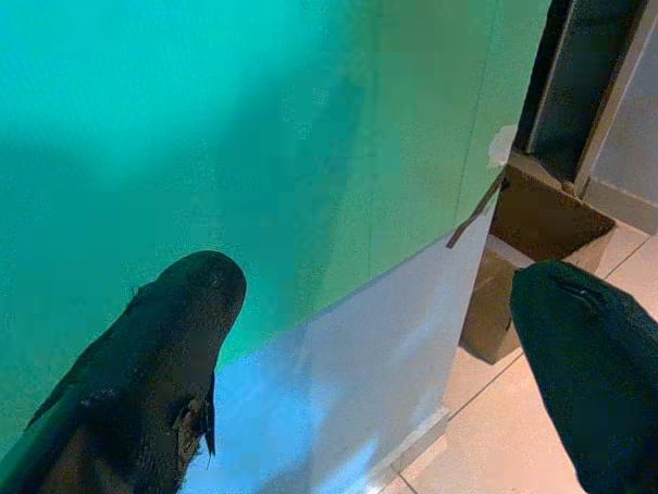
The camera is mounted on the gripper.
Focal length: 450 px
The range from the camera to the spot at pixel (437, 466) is 0.800 metres.
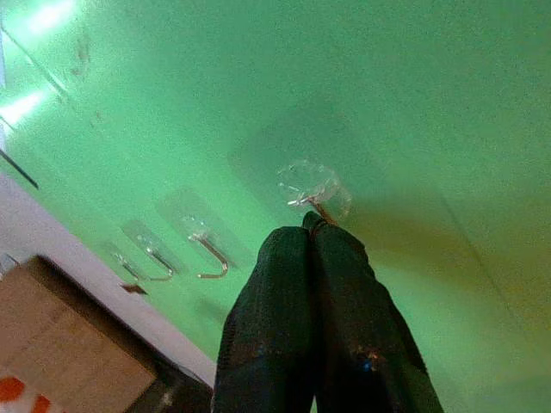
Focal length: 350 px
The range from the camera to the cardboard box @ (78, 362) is 0.750 metres.
